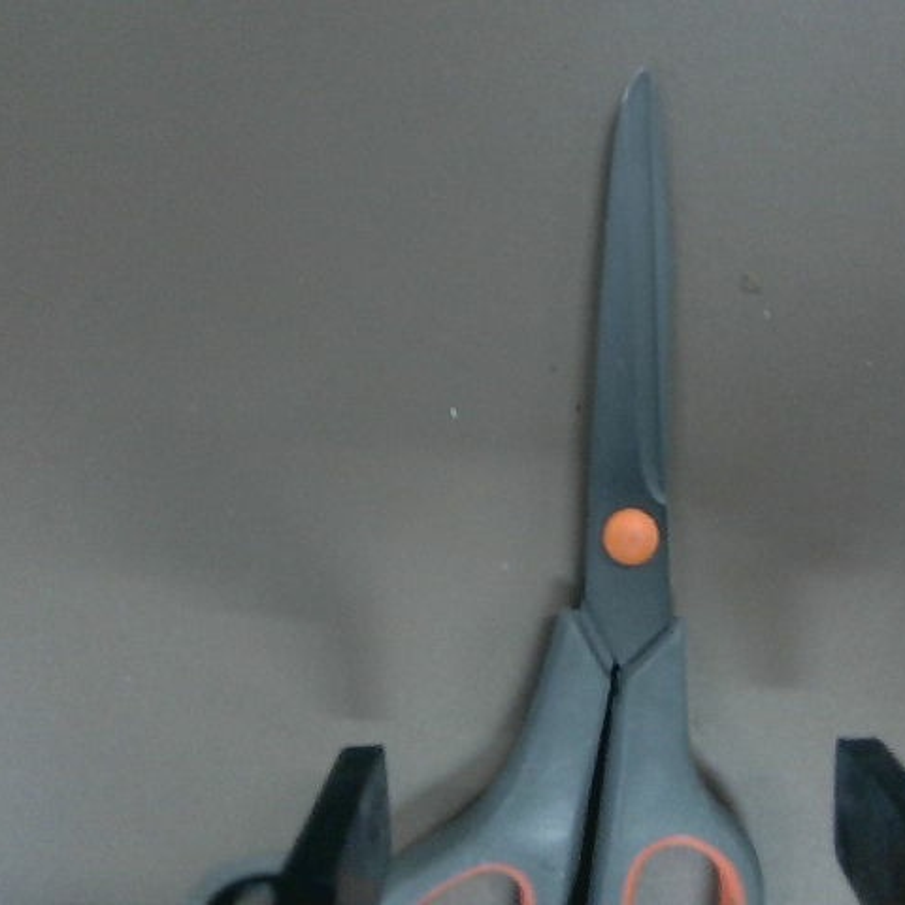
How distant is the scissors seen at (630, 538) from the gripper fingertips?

approximately 43 millimetres

